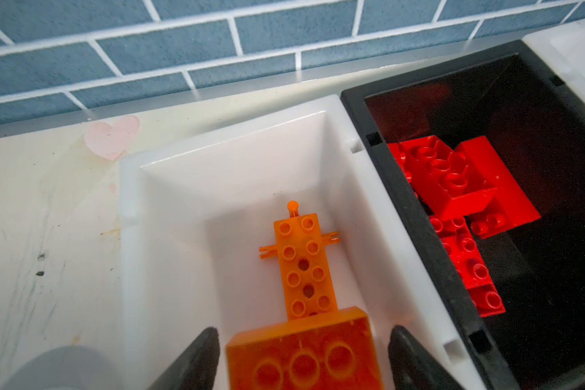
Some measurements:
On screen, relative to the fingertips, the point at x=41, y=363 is lower.
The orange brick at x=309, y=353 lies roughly 1.6 centimetres from the fingertips.
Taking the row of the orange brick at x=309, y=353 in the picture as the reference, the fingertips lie above it.
